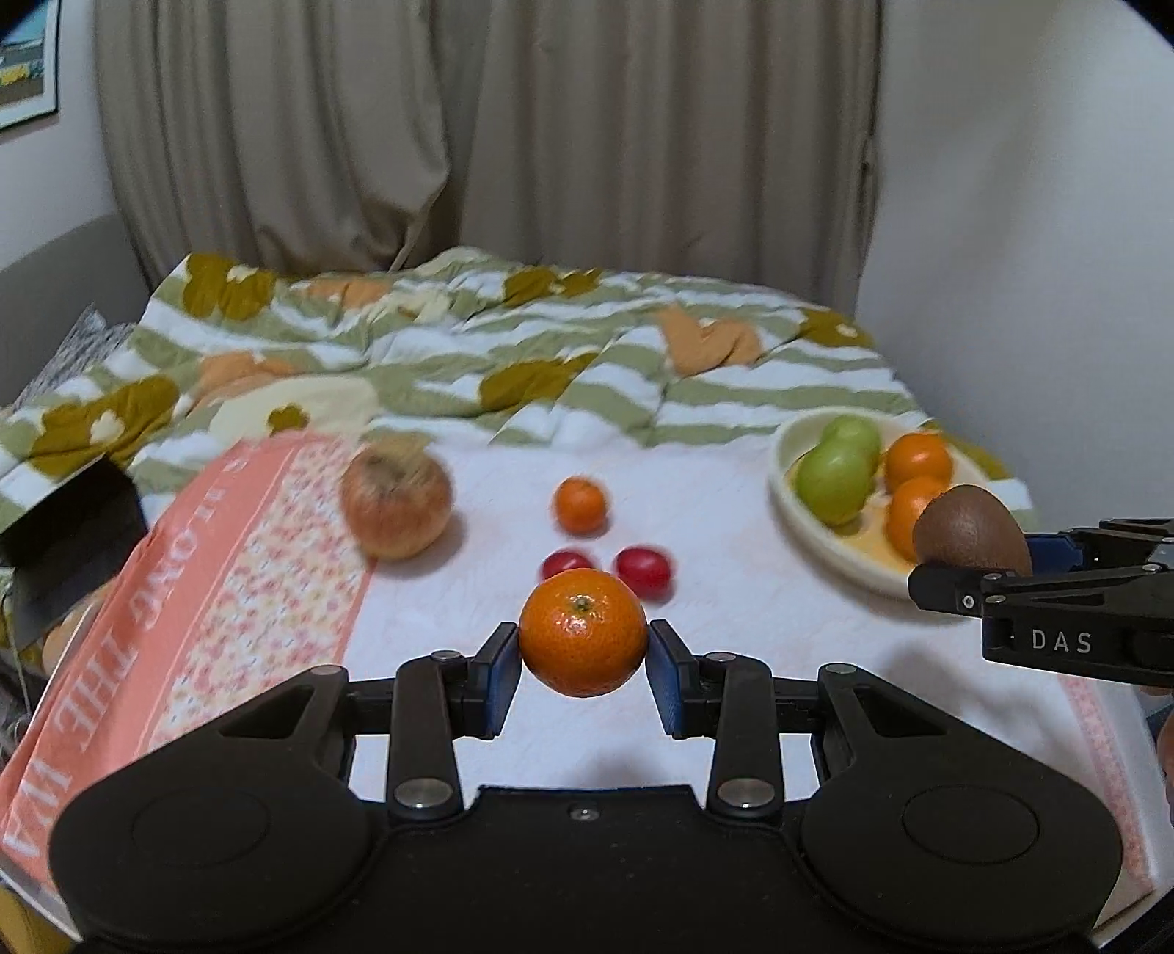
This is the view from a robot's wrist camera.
Out of the apple and the smaller mandarin, closest to the camera is the apple.
Out of the table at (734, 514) and the kiwi, closest to the camera is the kiwi.
The smaller mandarin is roughly 37 mm across.
Measured from the camera, the bowl is 378 mm away.
The segment joining the table and the bowl at (781, 468) has a length of 50 mm.
